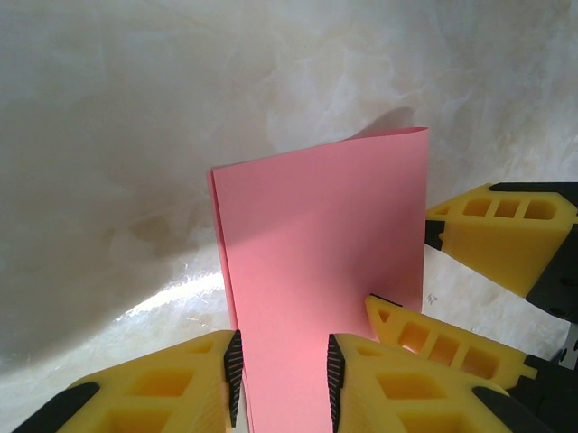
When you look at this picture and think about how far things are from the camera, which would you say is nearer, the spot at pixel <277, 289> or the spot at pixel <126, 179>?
spot at pixel <126, 179>
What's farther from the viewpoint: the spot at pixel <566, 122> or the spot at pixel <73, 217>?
spot at pixel <566, 122>
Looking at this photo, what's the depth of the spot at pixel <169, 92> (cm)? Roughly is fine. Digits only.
9
